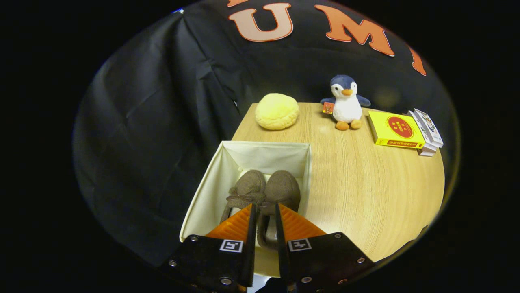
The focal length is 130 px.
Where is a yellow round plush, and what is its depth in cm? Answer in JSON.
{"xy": [276, 111], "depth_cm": 42.7}
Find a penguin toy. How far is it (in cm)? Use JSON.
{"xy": [345, 101], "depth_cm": 37.2}
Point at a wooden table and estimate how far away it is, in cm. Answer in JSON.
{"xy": [366, 191], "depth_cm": 28.4}
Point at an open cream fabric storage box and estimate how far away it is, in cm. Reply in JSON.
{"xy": [266, 146], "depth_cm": 25.8}
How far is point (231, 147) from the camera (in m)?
0.285
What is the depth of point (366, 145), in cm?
36.8
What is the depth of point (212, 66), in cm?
59.1
